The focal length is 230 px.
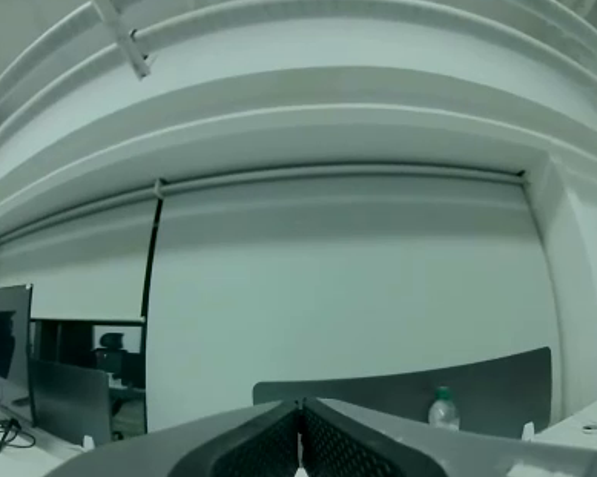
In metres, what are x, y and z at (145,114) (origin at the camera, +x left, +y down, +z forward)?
(0.663, -0.572, 0.886)

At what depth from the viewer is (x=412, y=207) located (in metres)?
0.89

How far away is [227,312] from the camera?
0.76 metres

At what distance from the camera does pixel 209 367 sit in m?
0.68

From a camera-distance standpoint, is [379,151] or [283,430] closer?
[283,430]

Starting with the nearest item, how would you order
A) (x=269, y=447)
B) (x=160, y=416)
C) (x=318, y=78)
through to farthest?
(x=269, y=447) → (x=160, y=416) → (x=318, y=78)

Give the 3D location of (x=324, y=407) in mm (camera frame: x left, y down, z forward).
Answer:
(-12, 74, 84)

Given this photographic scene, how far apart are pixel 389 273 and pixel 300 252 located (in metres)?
0.33

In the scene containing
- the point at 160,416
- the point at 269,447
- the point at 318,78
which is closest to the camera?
the point at 269,447

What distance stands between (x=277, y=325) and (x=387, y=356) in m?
0.38

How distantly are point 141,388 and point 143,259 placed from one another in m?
0.53

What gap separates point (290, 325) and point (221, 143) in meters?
0.72

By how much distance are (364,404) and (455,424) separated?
0.20 metres

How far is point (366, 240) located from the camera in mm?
837

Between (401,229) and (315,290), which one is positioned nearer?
(315,290)

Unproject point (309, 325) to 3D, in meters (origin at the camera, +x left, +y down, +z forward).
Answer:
(-0.035, 0.286, 0.719)

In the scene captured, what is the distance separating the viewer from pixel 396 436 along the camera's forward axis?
5.6 centimetres

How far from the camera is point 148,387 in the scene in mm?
655

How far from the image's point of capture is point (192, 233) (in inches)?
35.60

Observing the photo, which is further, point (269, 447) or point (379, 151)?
point (379, 151)

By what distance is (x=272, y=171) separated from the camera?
968 mm

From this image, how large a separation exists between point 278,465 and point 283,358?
2.217 feet

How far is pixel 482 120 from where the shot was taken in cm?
82.3
